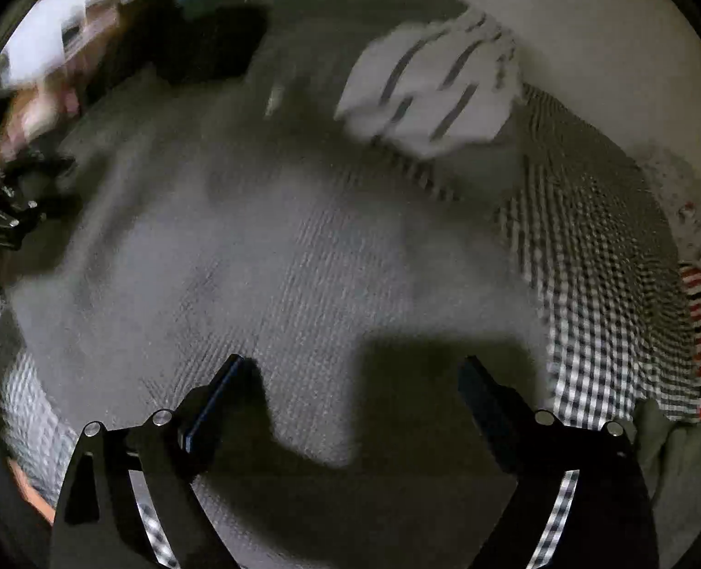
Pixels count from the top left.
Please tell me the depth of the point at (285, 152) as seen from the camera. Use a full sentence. The point at (285, 152) appears at a camera distance of 23.1 cm.
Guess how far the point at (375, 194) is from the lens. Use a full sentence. The point at (375, 194) appears at a camera distance of 22.4 cm.
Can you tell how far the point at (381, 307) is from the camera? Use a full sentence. From the lens, the point at (381, 307) is about 17.3 cm away.
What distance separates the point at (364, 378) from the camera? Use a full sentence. The range from the camera to the point at (364, 378) is 15.1 cm.
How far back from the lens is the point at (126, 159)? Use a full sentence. In camera coordinates, the point at (126, 159) has a depth of 20.2 cm.
